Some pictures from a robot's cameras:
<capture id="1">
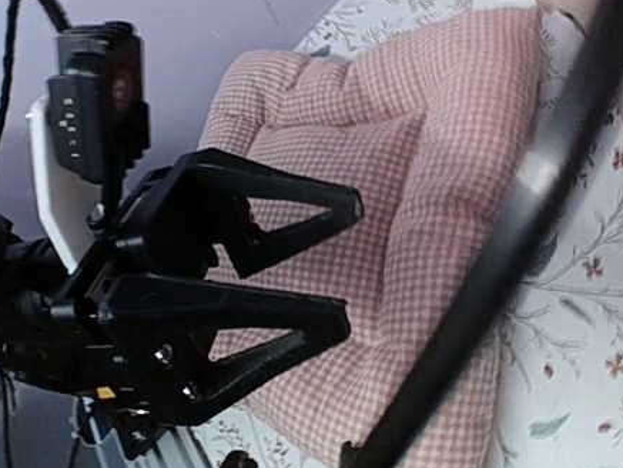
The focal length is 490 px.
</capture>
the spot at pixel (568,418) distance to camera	24 cm
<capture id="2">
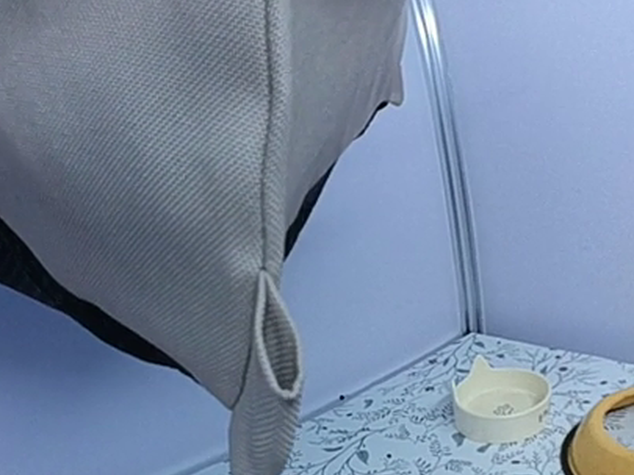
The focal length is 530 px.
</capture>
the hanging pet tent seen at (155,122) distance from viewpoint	8 cm
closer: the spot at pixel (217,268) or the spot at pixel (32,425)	The spot at pixel (217,268)
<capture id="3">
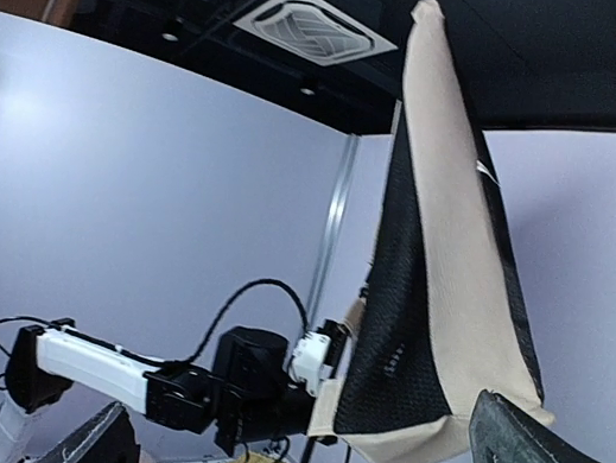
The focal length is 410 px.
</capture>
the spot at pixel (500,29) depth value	271 cm
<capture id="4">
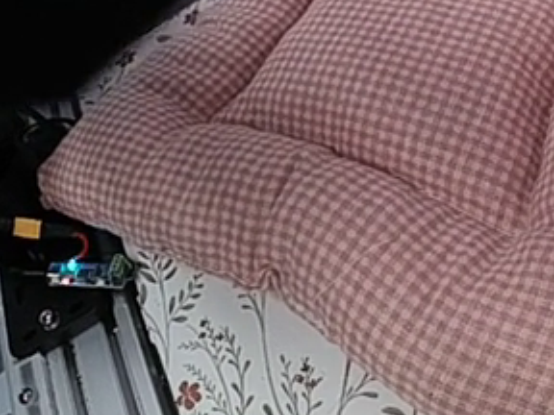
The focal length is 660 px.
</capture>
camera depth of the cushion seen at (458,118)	28 cm
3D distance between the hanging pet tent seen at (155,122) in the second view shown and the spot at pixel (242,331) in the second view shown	4 cm
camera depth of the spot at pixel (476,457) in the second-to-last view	9 cm
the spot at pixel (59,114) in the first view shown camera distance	14 cm
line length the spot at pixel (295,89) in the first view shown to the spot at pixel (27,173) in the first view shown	36 cm
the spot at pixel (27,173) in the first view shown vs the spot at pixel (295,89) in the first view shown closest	The spot at pixel (295,89) in the first view shown
